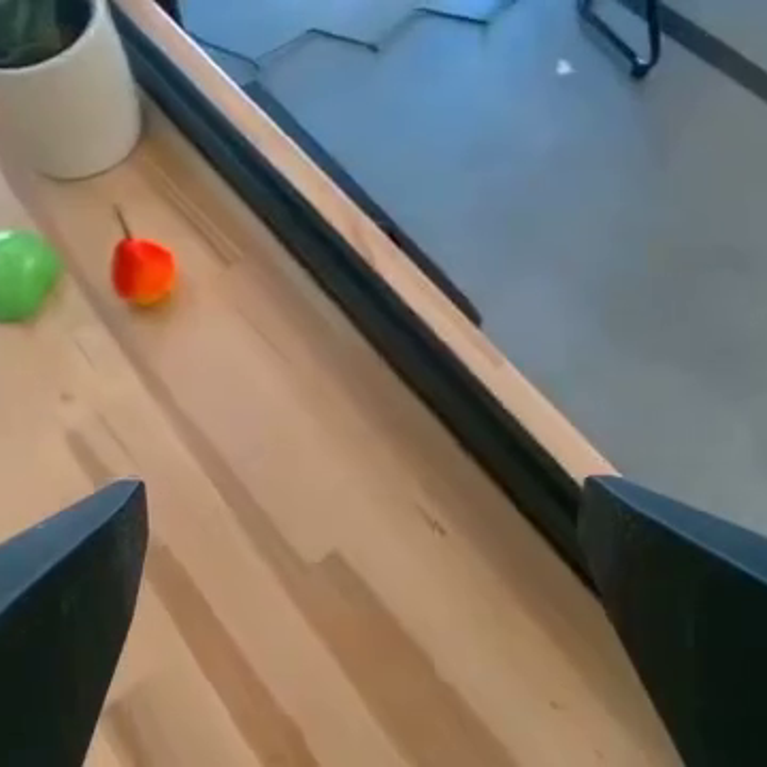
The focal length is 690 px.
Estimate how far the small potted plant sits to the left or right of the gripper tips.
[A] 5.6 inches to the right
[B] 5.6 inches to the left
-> B
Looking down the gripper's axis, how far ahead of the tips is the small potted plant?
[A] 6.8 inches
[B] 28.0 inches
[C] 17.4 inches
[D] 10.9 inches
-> D
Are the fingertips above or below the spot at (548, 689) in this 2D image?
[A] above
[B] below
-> A
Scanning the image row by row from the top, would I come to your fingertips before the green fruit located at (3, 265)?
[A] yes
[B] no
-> B
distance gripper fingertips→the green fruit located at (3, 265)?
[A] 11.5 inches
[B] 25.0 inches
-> A
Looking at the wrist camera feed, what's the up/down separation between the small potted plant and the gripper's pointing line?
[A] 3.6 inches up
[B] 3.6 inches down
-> A
